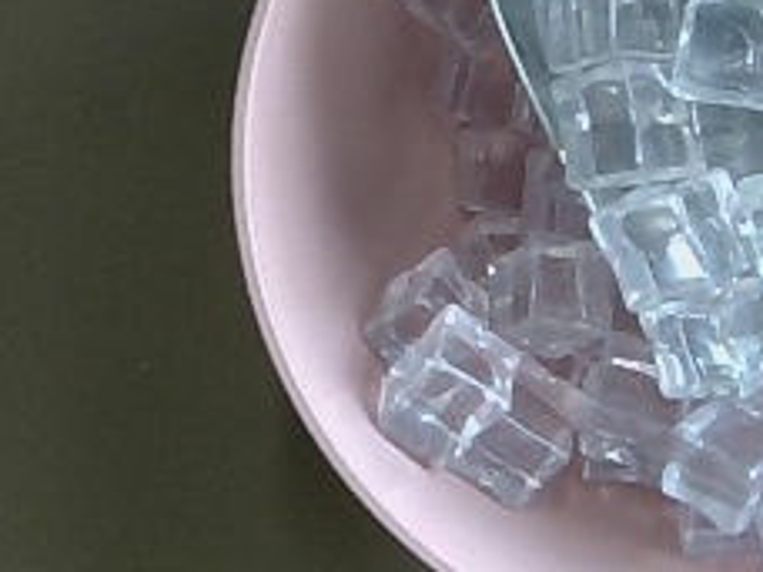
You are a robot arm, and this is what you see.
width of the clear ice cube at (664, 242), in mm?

About 26 millimetres.

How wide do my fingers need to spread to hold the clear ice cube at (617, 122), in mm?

About 26 millimetres.

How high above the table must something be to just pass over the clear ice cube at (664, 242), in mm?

About 89 millimetres.

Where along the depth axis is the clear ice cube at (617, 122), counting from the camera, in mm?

About 310 millimetres.

